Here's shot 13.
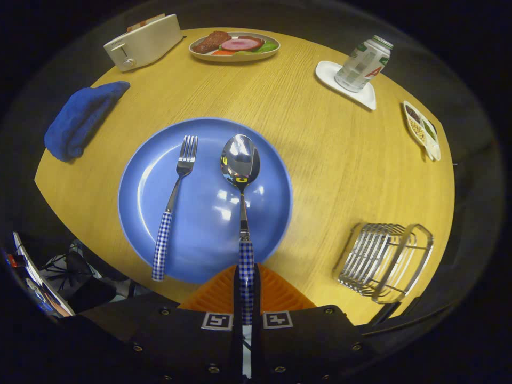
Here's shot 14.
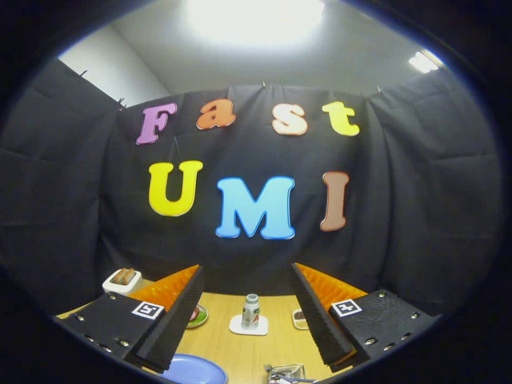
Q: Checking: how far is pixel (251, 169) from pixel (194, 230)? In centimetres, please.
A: 36.7 cm.
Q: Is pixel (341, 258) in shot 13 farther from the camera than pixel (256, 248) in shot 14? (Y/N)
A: N.
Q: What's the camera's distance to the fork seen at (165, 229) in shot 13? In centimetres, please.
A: 16.3 cm.
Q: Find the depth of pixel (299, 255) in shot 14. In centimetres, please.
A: 65.6 cm.
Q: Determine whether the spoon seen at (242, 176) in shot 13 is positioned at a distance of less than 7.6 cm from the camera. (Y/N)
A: N.
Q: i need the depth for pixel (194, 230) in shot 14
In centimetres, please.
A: 66.9 cm.
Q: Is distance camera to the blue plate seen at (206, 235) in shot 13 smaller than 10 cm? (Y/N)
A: N.
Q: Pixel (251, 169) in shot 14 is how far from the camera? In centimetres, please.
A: 69.1 cm.
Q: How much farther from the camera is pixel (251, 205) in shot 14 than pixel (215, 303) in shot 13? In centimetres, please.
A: 59.6 cm.
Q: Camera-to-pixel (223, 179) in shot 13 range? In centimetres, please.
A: 19.9 cm.
